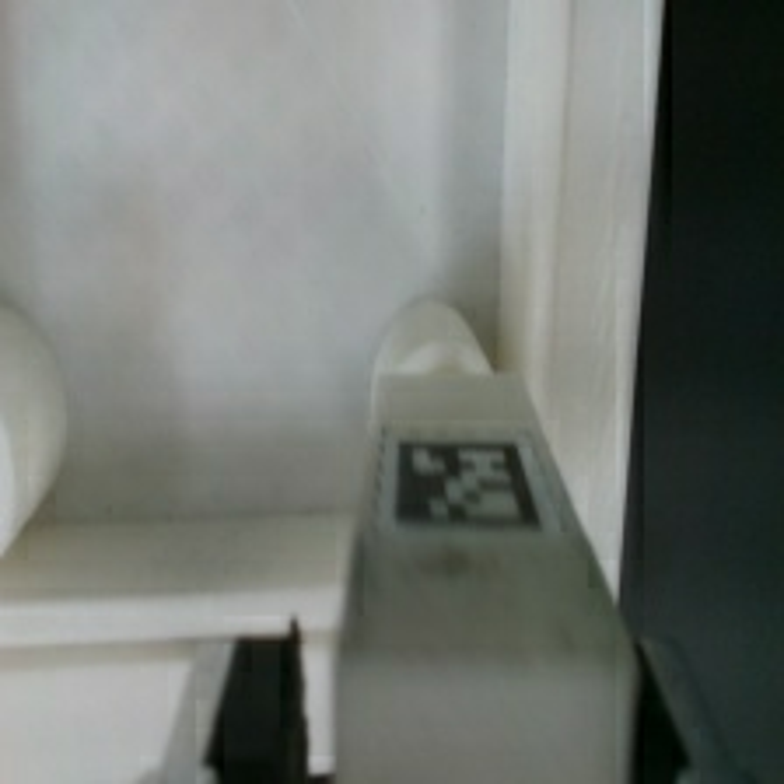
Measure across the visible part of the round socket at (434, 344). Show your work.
Real size ≈ 2.7 cm
Edges: (374, 366), (470, 332)
Size in the image = sqrt((470 - 374)^2 + (366 - 332)^2) = 102 px
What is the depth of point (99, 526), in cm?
15.8
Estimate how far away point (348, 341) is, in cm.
15.5
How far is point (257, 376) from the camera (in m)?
0.155
